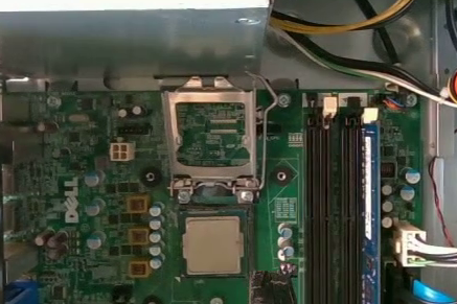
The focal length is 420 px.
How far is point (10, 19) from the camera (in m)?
0.105
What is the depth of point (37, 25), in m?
0.112
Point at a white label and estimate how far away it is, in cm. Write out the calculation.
Location: (71, 193)
Edges: (71, 180), (71, 223)
Size in the image = 223 - 180 = 43 px
Actual size ≈ 2.5 cm
Distance from the camera = focal length × actual size / size in the image = 420 × 2.5 / 43 = 24.4 cm
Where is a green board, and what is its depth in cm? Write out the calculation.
Location: (77, 281)
Edges: (15, 231), (303, 228)
Size in the image = √((303 - 15)² + (231 - 228)²) = 288 px
Actual size ≈ 16.6 cm
Distance from the camera = focal length × actual size / size in the image = 420 × 16.6 / 288 = 24.2 cm
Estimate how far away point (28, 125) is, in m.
0.228
